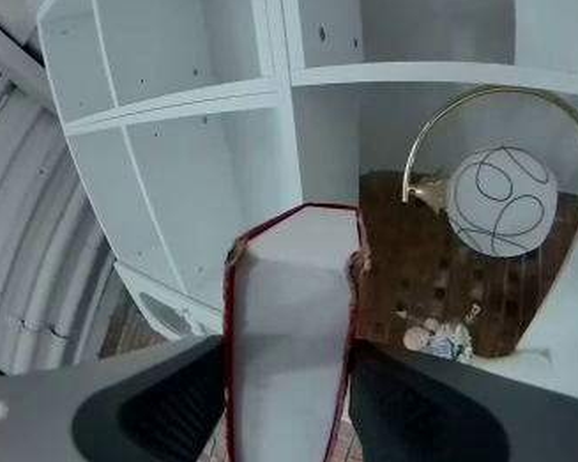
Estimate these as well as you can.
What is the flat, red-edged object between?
It is between the two dark fingers of the gripper.
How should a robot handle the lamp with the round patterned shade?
Grip it gently and avoid squeezing or knocking the shade, as it may be fragile.
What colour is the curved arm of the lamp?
Gold
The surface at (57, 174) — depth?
1.269 m
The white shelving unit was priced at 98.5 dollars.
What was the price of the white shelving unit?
98.5 dollars
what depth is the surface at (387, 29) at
0.450 m
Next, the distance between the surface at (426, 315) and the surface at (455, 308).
0.096 m
